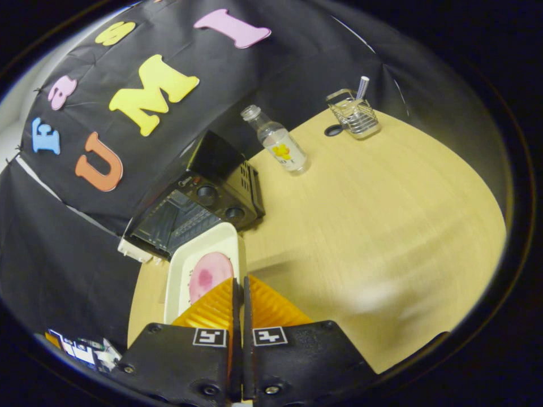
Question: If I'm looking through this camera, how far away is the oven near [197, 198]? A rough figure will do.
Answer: 31 cm

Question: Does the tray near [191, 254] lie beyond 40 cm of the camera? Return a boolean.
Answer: false

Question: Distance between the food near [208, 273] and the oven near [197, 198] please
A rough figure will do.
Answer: 18 cm

